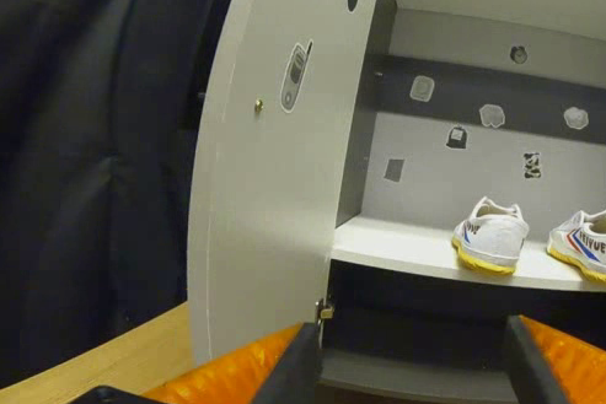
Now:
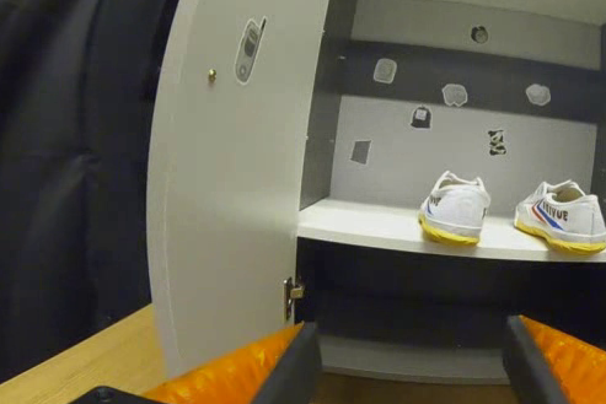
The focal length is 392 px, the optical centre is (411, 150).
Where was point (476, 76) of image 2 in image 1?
[513, 97]
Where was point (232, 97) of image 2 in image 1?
[277, 124]
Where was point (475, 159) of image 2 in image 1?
[509, 181]
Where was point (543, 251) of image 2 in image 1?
[577, 281]
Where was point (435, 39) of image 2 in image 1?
[474, 58]
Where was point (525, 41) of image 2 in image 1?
[564, 62]
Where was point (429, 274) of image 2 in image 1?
[459, 298]
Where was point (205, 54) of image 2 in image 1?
[252, 82]
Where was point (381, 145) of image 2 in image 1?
[416, 164]
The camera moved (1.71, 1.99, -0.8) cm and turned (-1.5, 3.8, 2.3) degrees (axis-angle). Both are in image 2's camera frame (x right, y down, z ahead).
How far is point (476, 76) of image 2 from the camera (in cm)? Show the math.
Same point in image 1: (513, 97)
Lens distortion: too large to triangulate
Depth by eye ≈ 71.4 cm
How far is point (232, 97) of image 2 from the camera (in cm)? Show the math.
Same point in image 1: (277, 124)
Lens distortion: too large to triangulate
Depth by eye ≈ 24.8 cm
